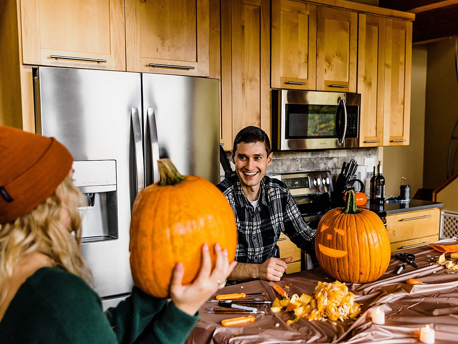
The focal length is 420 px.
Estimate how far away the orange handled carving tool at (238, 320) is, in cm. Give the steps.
Edge pixels: (221, 324), (255, 318)
Physical size across the line of sight ≈ 10.3 cm
Size in pixels = √((255 − 221)² + (324 − 318)²) = 35 px
Depth = focal length × physical size / size in pixels = 420 × 10.3 / 35 = 123.6 cm
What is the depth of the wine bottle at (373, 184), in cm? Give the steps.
Edge pixels: (375, 166), (371, 203)
Physical size across the line of sight ≈ 35.9 cm
Size in pixels = √((375 − 371)² + (203 − 166)²) = 37 px
Depth = focal length × physical size / size in pixels = 420 × 35.9 / 37 = 407.5 cm
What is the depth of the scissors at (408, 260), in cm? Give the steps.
Edge pixels: (394, 255), (417, 266)
Physical size across the line of sight ≈ 11.4 cm
Size in pixels = √((417 − 394)² + (266 − 255)²) = 25 px
Depth = focal length × physical size / size in pixels = 420 × 11.4 / 25 = 191.5 cm
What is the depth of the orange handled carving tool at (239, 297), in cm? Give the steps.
Edge pixels: (215, 296), (265, 296)
Physical size across the line of sight ≈ 17.0 cm
Size in pixels = 265 − 215 = 50 px
Depth = focal length × physical size / size in pixels = 420 × 17.0 / 50 = 142.8 cm
